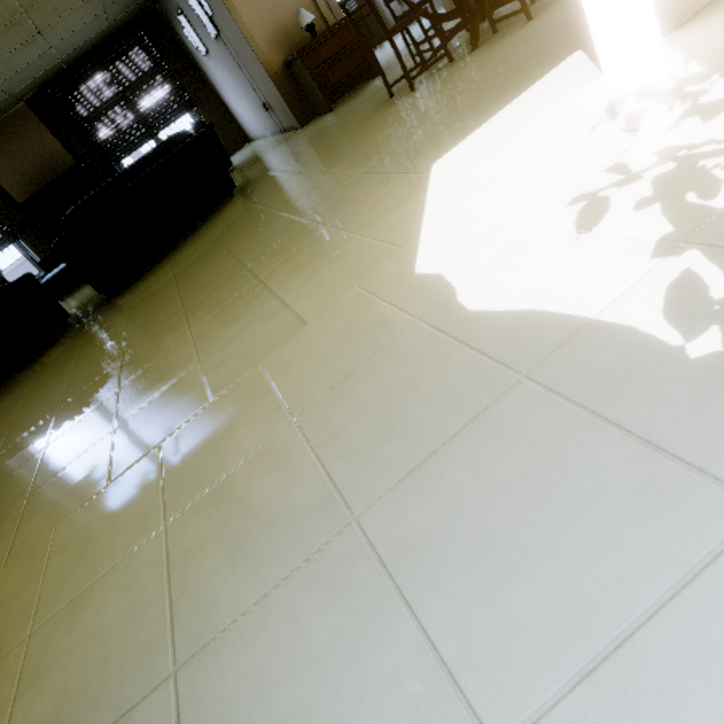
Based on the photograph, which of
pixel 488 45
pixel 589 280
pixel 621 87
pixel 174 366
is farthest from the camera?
pixel 488 45

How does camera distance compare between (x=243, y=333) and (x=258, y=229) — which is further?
(x=258, y=229)

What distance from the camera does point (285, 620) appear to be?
103 cm

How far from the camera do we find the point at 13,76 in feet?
25.2

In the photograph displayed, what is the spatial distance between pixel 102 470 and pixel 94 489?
12 cm

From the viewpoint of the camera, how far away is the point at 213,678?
1022 mm

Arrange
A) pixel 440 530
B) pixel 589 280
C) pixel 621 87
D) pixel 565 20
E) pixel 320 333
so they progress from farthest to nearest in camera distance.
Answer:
pixel 565 20 → pixel 621 87 → pixel 320 333 → pixel 589 280 → pixel 440 530

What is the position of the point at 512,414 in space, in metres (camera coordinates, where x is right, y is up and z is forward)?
(0.32, -0.11, 1.12)

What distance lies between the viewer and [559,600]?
2.58 ft

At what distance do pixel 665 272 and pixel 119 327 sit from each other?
12.8ft

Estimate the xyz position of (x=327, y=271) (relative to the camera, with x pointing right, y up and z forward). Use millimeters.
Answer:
(-166, 426, 2414)

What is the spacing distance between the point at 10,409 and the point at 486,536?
436cm

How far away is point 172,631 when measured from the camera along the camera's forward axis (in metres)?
1.18

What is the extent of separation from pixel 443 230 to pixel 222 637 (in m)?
1.58

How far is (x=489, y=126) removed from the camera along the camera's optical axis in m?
2.69

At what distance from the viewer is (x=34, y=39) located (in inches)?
273

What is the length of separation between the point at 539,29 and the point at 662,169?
2873 millimetres

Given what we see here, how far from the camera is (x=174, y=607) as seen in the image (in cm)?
124

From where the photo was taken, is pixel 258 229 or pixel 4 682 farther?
pixel 258 229

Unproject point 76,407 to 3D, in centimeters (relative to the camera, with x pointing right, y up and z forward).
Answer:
(-171, -27, 303)

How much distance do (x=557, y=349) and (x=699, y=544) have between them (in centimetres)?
53

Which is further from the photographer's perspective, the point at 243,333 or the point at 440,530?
the point at 243,333

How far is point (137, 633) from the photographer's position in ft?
4.08
